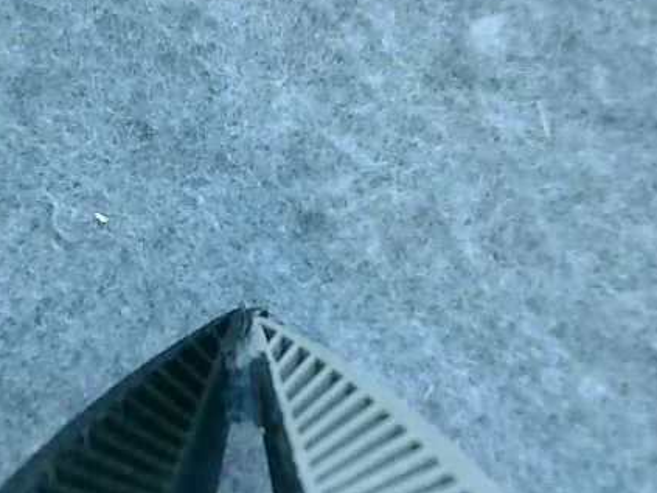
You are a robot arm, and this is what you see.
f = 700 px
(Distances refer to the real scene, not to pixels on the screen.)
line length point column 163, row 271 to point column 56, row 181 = 2.9 cm.
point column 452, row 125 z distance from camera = 12.9 cm.
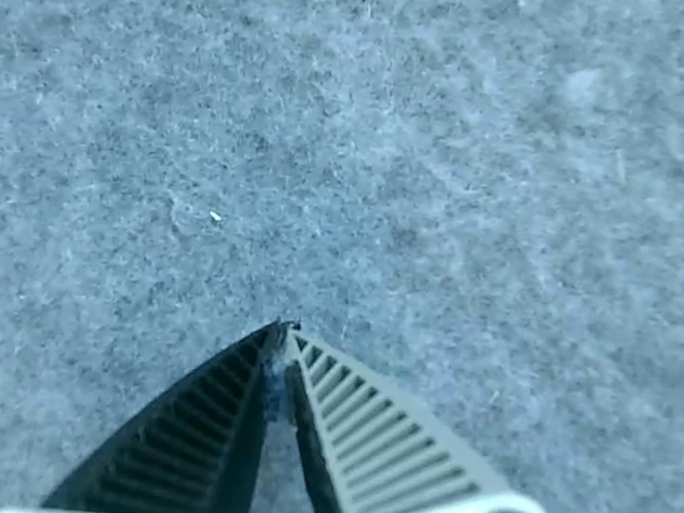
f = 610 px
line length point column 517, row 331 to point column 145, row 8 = 10.9 cm.
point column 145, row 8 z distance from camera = 13.8 cm.
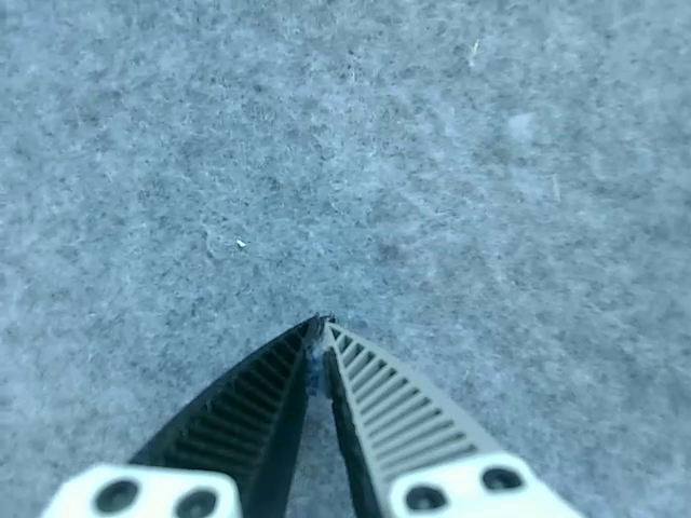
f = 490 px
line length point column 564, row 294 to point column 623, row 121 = 4.6 cm.
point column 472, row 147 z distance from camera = 12.7 cm.
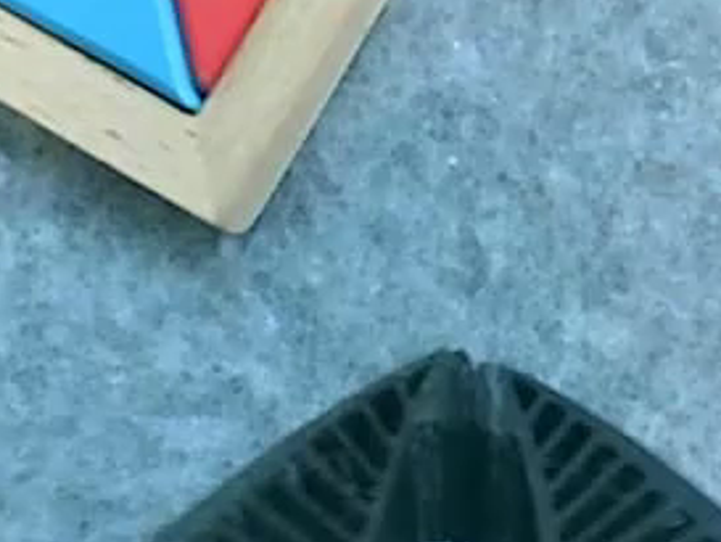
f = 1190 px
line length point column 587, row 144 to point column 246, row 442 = 5.2 cm.
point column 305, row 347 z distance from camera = 14.2 cm.
